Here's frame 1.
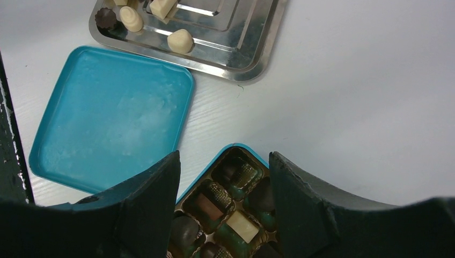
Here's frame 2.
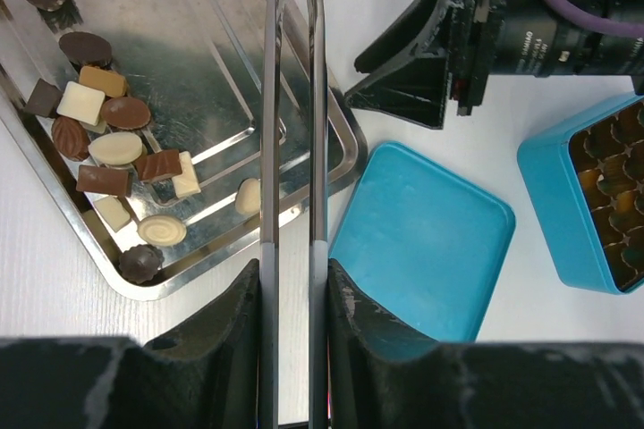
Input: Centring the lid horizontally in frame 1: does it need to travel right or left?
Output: right
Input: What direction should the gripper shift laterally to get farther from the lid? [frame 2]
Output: left
